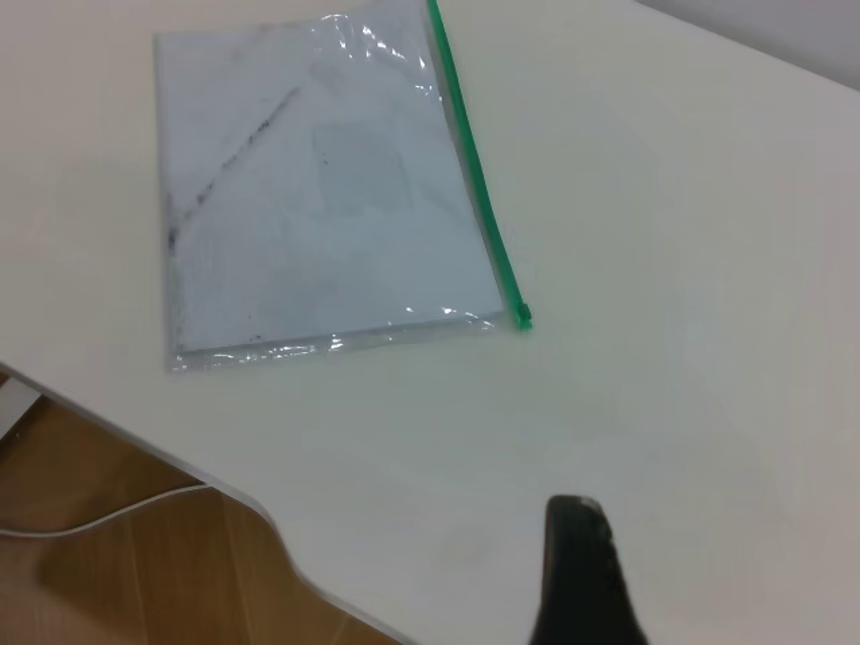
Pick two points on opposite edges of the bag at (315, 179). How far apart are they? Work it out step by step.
Real size: about 21.9 cm
Opposite edges: (163, 201), (460, 160)
Size in pixels = sqrt((460 - 163)^2 + (201 - 160)^2) = 300 px
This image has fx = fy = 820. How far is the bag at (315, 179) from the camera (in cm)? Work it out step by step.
Distance from the camera = focal length * real size / size in pixels = 820 * 21.9 / 300 = 59.9 cm
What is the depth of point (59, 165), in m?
0.59
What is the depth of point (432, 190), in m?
0.61
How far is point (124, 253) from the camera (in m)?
0.56
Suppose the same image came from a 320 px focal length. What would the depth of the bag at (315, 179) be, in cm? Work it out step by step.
Distance from the camera = focal length * real size / size in pixels = 320 * 21.9 / 300 = 23.4 cm
